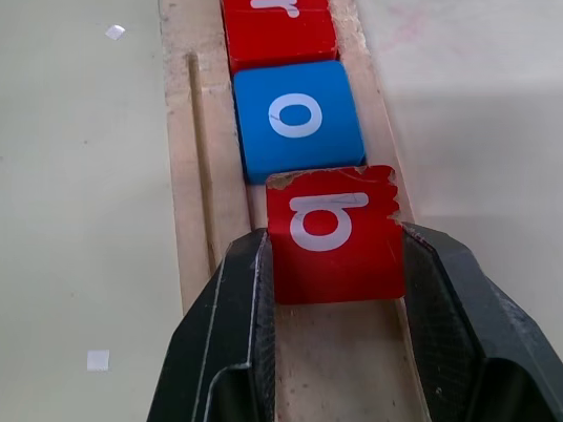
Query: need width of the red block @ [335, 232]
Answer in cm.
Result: 2.9 centimetres.
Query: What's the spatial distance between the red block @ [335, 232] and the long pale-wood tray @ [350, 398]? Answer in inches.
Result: 1.5 inches.
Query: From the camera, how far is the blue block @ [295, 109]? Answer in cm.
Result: 10.9 centimetres.
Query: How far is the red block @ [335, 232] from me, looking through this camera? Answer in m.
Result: 0.092 metres.
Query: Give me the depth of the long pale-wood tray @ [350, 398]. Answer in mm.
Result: 93 millimetres.
